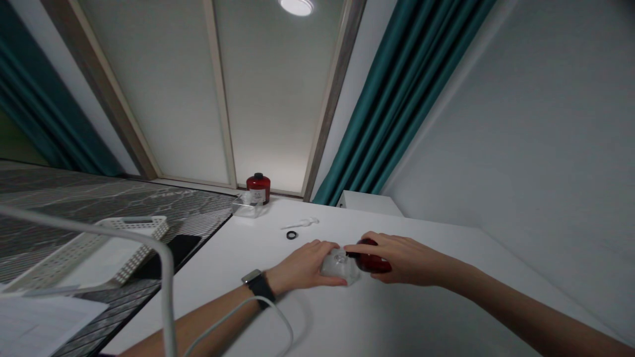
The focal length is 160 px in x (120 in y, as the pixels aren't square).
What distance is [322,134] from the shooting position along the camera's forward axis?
1195 mm

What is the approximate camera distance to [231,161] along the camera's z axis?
1.602 metres

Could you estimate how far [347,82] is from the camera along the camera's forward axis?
3.080ft

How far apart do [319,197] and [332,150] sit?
2.018 ft

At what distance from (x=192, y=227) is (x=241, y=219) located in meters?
0.327

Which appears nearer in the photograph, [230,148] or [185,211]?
[185,211]

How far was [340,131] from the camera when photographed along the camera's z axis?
3.566 feet

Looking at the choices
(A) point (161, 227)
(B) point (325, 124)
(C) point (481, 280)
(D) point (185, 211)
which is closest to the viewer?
(C) point (481, 280)

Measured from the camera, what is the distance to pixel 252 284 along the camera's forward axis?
0.255 metres

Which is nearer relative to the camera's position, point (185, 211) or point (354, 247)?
point (354, 247)

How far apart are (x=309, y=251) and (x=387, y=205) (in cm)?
105.3

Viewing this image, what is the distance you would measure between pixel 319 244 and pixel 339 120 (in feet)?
3.395

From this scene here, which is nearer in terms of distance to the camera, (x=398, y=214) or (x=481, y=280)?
(x=481, y=280)

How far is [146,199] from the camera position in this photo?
0.754 meters

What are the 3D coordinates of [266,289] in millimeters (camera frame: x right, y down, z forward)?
(-84, 239, 259)

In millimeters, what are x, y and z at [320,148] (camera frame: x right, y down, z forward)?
(29, -352, 1270)

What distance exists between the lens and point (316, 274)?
29.5 centimetres

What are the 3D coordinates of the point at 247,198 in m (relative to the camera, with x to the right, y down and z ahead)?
(-0.207, 0.071, 0.463)

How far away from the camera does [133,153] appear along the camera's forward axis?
1.565 metres

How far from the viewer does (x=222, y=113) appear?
1238mm

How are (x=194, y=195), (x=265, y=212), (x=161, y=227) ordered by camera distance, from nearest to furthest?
(x=265, y=212)
(x=161, y=227)
(x=194, y=195)

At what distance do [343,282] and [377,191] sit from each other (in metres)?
1.194

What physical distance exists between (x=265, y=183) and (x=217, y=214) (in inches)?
16.49
